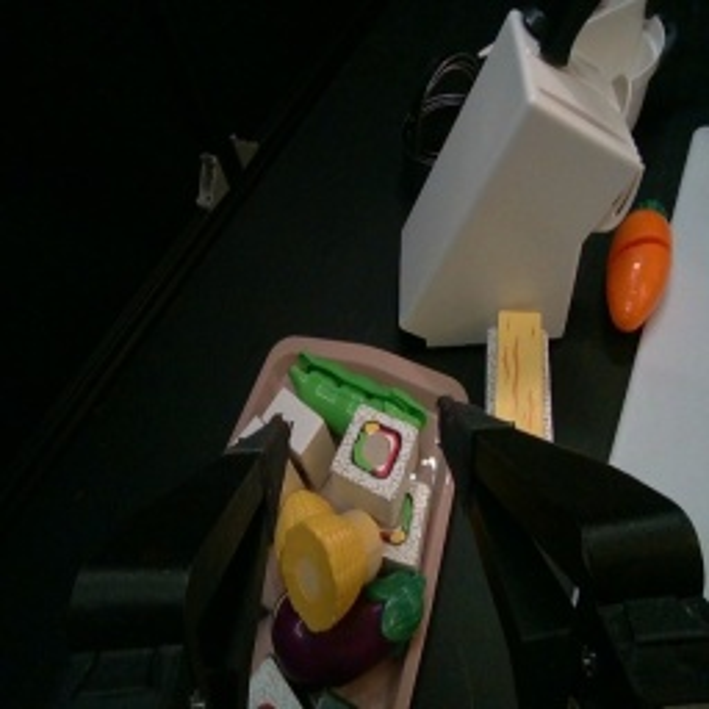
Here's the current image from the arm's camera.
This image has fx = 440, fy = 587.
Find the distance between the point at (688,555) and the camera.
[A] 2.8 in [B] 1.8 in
[A]
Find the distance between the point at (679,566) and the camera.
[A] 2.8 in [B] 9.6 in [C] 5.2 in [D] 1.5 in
[A]
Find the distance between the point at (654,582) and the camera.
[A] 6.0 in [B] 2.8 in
[B]
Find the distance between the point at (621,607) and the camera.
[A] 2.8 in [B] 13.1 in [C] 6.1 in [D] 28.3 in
[A]
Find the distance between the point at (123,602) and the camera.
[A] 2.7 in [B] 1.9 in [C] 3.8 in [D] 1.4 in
[A]
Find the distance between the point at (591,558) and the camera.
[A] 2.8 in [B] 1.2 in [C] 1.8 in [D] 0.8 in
[A]
